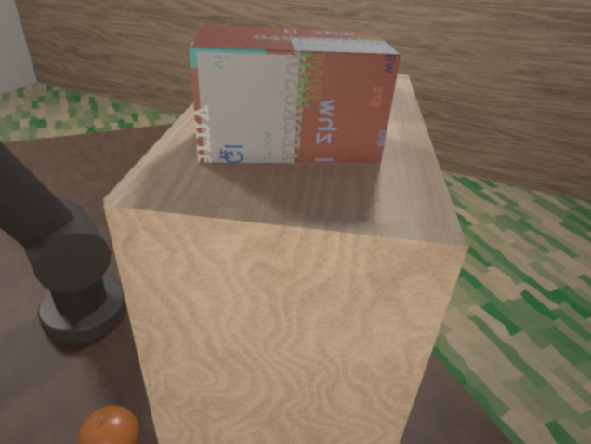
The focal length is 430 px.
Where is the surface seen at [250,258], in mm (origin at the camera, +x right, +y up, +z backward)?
(-26, -21, -249)

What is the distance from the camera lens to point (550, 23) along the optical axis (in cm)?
210.1

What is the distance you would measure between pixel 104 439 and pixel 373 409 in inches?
15.27

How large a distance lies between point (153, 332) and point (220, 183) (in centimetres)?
11.5

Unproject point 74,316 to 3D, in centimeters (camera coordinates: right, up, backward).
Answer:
(-36.9, -15.8, -72.6)

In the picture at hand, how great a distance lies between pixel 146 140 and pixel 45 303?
0.759m

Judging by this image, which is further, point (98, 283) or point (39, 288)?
point (39, 288)

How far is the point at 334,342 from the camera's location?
28.0cm

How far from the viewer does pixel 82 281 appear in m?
0.676

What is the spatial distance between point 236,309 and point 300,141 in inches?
4.55

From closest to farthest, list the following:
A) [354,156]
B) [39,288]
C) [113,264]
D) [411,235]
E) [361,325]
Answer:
[411,235], [361,325], [354,156], [39,288], [113,264]

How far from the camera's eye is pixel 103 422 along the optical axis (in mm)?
547

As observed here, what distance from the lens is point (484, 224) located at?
2204 millimetres

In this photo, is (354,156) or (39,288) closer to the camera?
(354,156)

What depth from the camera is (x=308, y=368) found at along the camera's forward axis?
29.8 cm

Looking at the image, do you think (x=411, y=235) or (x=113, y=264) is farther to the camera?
(x=113, y=264)

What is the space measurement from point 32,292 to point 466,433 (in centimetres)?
78.5

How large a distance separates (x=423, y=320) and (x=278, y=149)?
0.463ft

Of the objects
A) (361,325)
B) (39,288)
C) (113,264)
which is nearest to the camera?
(361,325)

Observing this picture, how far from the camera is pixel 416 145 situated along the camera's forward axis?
1.086ft

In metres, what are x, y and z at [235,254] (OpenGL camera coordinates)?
(-0.034, -0.019, -0.248)

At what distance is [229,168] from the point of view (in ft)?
0.935

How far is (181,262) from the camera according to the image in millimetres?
257
